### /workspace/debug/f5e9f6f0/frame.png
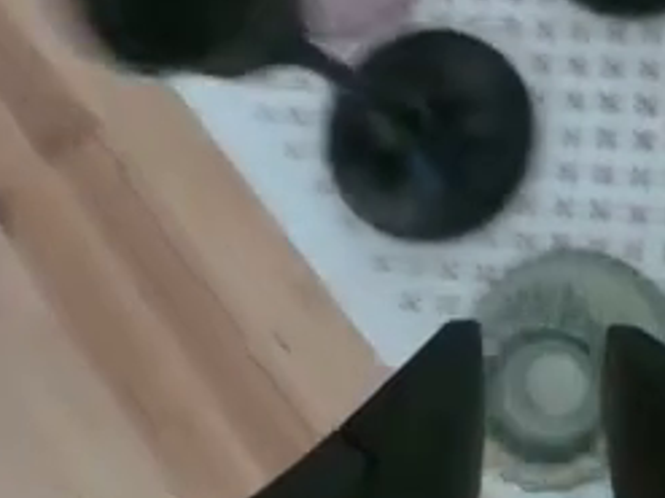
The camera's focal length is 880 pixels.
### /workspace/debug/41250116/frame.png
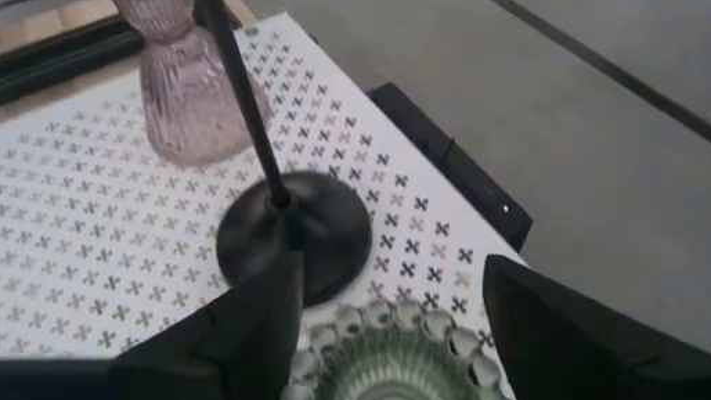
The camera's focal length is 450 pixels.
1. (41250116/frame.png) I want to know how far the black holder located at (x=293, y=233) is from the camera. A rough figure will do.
7 inches
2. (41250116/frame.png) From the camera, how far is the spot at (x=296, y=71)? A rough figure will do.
11 inches
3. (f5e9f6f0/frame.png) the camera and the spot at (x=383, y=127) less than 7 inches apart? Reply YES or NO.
NO
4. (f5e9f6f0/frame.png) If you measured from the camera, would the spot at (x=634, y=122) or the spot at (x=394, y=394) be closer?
the spot at (x=394, y=394)
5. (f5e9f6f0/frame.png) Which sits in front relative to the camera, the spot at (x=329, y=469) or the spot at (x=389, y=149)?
the spot at (x=329, y=469)
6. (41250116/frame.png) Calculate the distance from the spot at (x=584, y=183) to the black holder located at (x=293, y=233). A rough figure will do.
59 inches
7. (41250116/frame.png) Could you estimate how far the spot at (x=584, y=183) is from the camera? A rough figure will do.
58 inches
